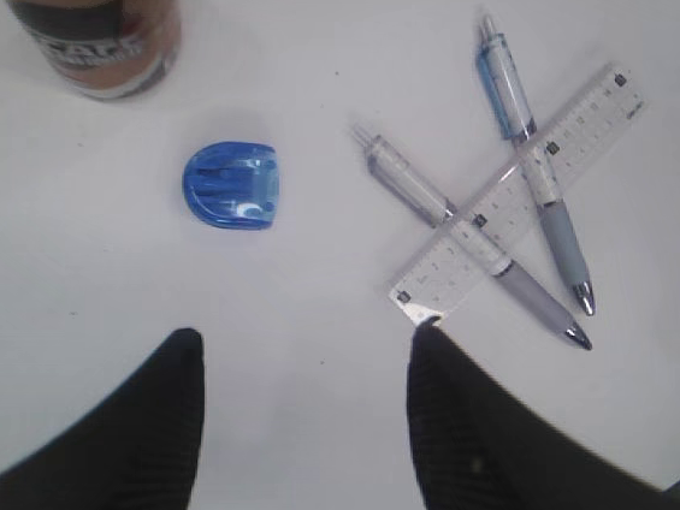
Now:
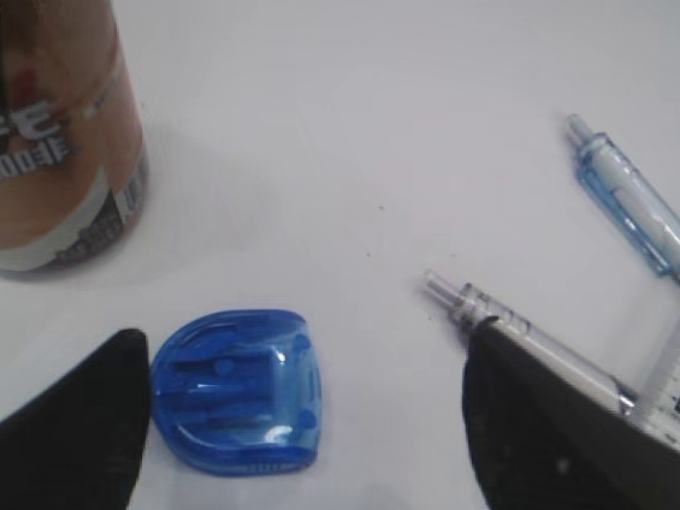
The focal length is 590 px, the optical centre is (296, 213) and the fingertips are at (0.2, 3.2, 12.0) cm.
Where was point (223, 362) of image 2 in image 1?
[225, 171]
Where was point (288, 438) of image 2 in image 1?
[257, 215]
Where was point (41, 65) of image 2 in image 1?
[137, 17]
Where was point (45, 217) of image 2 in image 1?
[125, 77]
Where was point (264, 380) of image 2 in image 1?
[247, 183]
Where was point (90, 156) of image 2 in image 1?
[154, 48]
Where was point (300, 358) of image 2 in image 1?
[268, 174]
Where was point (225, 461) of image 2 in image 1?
[222, 222]
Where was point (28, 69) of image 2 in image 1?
[131, 21]
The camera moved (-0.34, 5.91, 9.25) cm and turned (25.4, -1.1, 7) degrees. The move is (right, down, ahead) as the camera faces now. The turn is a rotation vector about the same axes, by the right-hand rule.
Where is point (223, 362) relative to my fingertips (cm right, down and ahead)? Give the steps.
Same point in image 1: (225, 171)
Lens distortion: small
With the camera's turn undone = (225, 171) rotated by (-25.4, 1.1, -7) degrees = (244, 452)
Parallax in y = 452 − 362 = 90 px
Pixels from centre = 452 − 213 = 239 px
Depth = (focal length × move down − pixels from centre × move ahead) ÷ parallax = (590 × 5.91 − 239 × 9.25) ÷ 90 = (3486.9 − 2210.75) ÷ 90 = 1276.15 ÷ 90 = 14.2 cm
Right of the camera = (x − centre x) × depth ÷ focal length = (223 − 296) × 14.2 ÷ 590 = -1.8 cm
Down from the camera = (y − centre y) × depth ÷ focal length = (362 − 213) × 14.2 ÷ 590 = 3.6 cm
Offset = (right, down, depth) − fingertips = (-1.8, 3.6, 14.2) − (0.2, 3.2, 12.0) = (-2.0, 0.4, 2.2) cm
Between the fingers? no
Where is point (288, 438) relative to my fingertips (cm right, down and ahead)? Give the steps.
Same point in image 1: (257, 215)
Lens distortion: small
With the camera's turn undone = (257, 215) rotated by (-25.4, 1.1, -7) degrees = (283, 500)
Parallax in y = 500 − 438 = 62 px
Pixels from centre = 500 − 213 = 287 px
Depth = (focal length × move down − pixels from centre × move ahead) ÷ parallax = (590 × 5.91 − 287 × 9.25) ÷ 62 = (3486.9 − 2654.75) ÷ 62 = 832.15 ÷ 62 = 13.4 cm
Right of the camera = (x − centre x) × depth ÷ focal length = (288 − 296) × 13.4 ÷ 590 = -0.2 cm
Down from the camera = (y − centre y) × depth ÷ focal length = (438 − 213) × 13.4 ÷ 590 = 5.1 cm
Offset = (right, down, depth) − fingertips = (-0.2, 5.1, 13.4) − (0.2, 3.2, 12.0) = (-0.4, 1.9, 1.4) cm
Between the fingers? no
